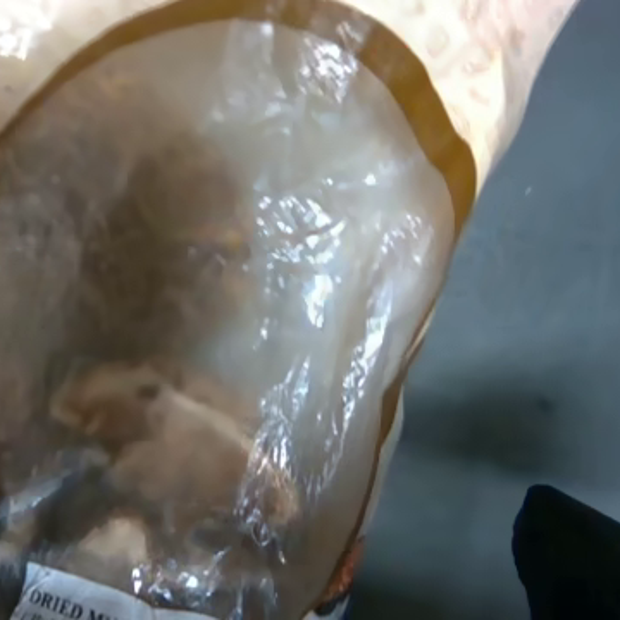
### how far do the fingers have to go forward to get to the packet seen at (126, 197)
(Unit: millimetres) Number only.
25

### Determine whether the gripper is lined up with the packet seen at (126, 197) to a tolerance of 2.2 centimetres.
no

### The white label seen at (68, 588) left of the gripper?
yes

